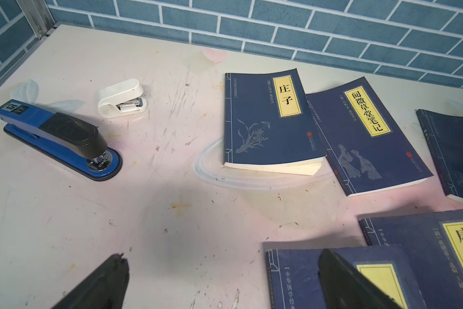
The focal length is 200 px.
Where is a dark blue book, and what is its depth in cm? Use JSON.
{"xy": [373, 158], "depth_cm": 30.2}
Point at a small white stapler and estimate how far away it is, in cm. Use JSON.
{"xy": [121, 101], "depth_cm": 28.3}
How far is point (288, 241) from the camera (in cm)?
23.4
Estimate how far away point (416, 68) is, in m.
0.489
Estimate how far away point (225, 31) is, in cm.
44.3
